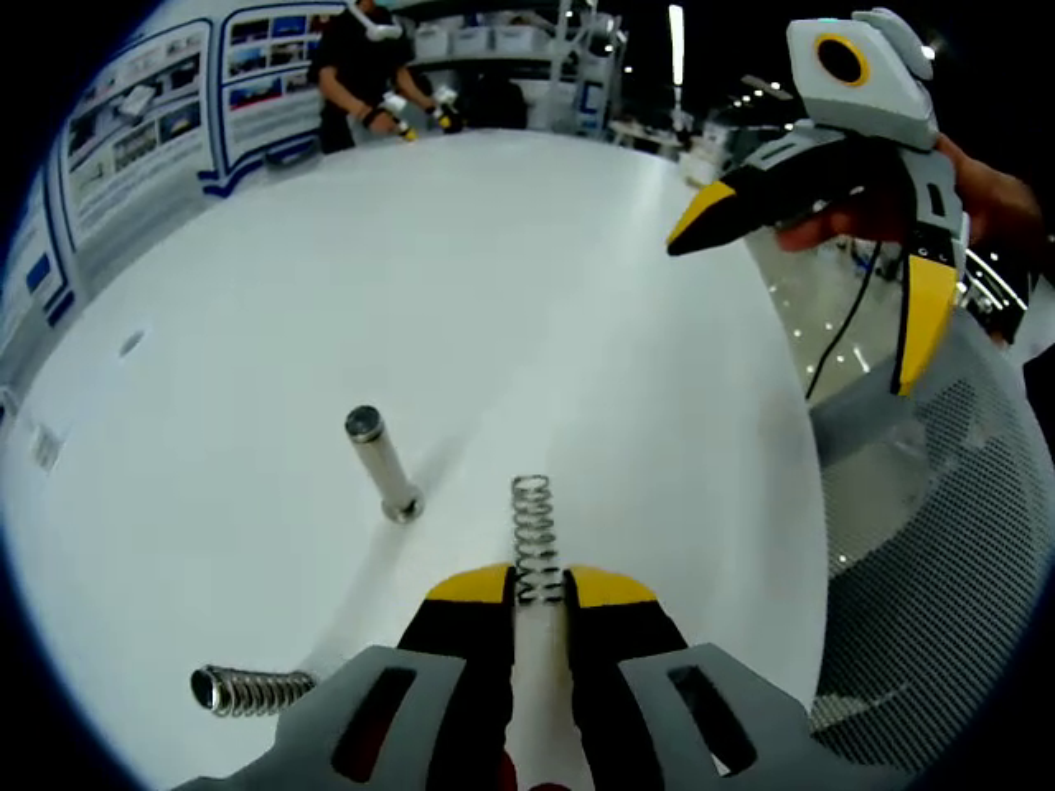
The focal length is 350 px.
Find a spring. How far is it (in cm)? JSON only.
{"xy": [539, 584], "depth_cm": 11.8}
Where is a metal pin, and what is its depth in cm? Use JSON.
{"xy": [401, 498], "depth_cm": 12.2}
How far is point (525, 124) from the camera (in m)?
1.623
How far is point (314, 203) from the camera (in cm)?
39.2
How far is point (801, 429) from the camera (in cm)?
18.9
